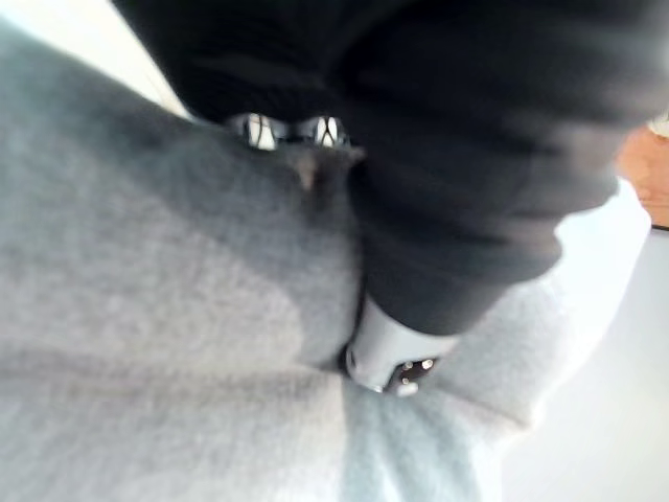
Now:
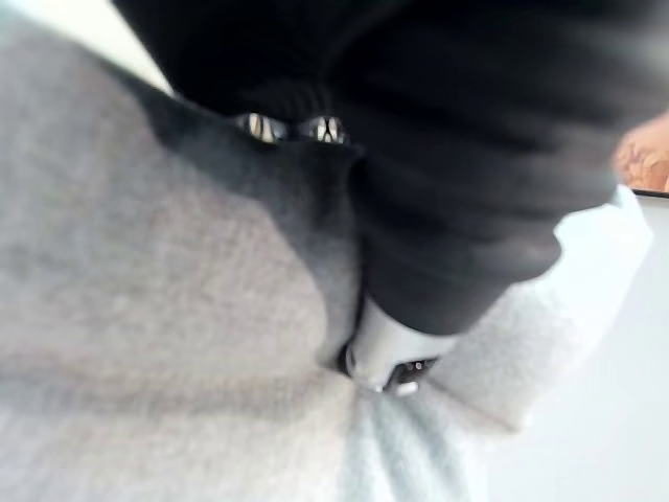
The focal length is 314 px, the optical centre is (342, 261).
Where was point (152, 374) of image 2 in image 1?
moved
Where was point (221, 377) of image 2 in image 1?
moved
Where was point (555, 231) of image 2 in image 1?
on the gripper
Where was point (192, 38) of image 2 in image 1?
on the gripper
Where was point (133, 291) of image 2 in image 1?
moved
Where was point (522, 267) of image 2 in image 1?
on the gripper
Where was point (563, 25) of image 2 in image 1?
on the gripper
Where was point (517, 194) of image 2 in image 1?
on the gripper
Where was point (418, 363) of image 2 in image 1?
on the gripper
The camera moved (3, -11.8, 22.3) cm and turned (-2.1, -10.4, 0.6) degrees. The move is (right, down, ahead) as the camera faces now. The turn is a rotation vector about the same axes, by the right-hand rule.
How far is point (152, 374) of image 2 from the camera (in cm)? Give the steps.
Match in image 1: it moved, so can't triangulate
Estimated depth ≈ 7.3 cm
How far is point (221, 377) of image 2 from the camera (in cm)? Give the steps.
Match in image 1: it moved, so can't triangulate
Estimated depth ≈ 8.3 cm
